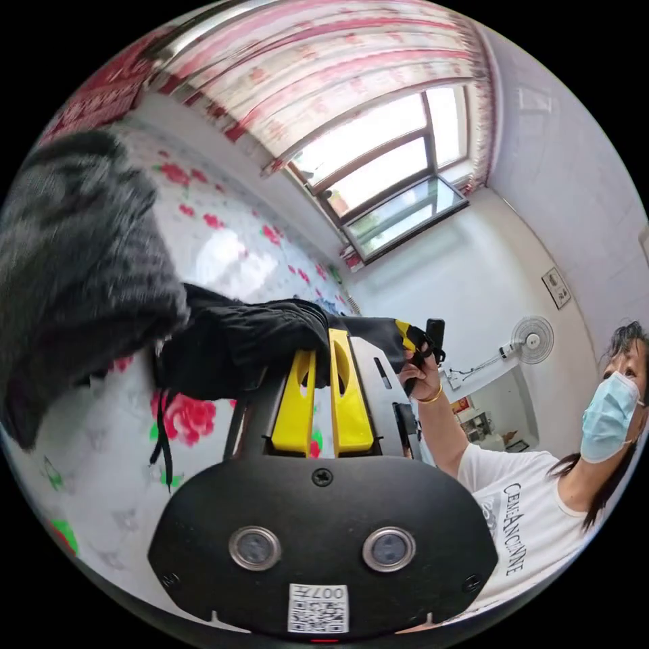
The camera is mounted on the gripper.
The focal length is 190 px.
Q: Depth reading at point [369, 194]?
A: 1.67 m
Q: Distance of point [422, 307] from the lens?
A: 1.79 m
Q: Which one is closer up, point [493, 368] or point [378, 242]?
A: point [493, 368]
Q: Estimate how far from the lens point [428, 208] is.
A: 1.57 m
Q: Please report the distance between the lens and point [430, 233].
A: 1.75 m
Q: Point [422, 307] from point [369, 194], distance?
A: 1.30 m
Q: What's the range from the camera to point [347, 281]?
A: 2.24 m
Q: Quick check: how far is point [428, 208] from point [493, 368]?
A: 1.71 m
